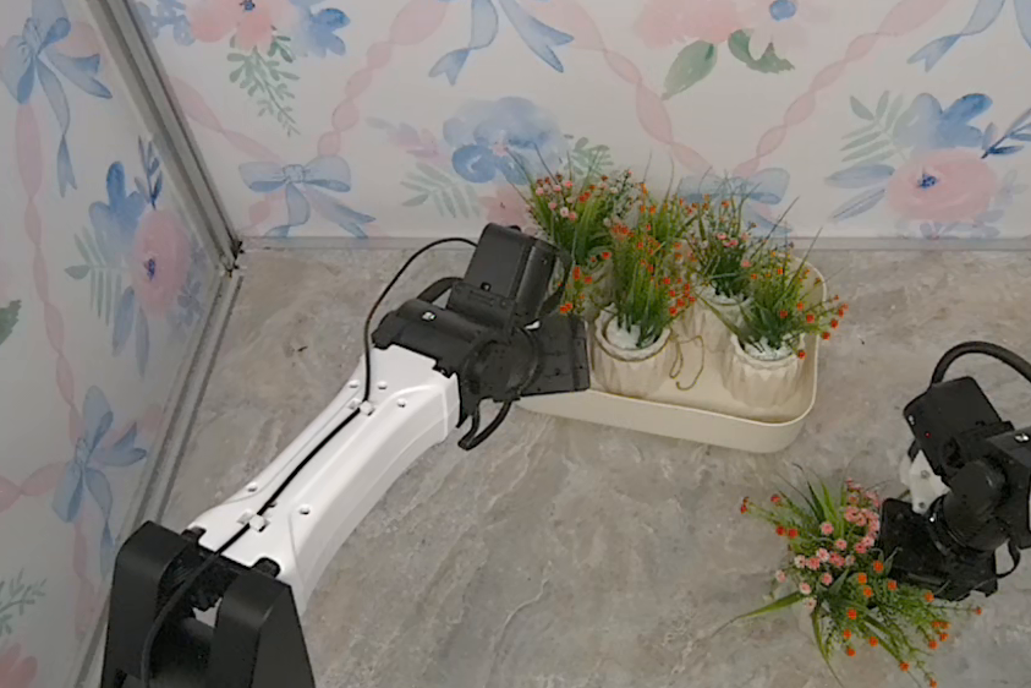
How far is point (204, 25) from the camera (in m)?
1.015
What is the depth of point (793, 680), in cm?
87.6
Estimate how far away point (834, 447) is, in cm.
103.9
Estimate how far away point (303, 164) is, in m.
1.172
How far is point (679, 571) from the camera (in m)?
0.948
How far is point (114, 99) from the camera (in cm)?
101.7
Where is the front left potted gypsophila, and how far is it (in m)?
(782, 298), 0.983 m
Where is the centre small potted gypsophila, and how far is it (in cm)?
(722, 245), 103.9 cm
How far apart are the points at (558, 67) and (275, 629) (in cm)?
78.7
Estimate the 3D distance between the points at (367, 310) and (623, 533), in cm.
45.3
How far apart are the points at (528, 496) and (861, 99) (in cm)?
61.3
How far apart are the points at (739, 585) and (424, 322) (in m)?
0.486
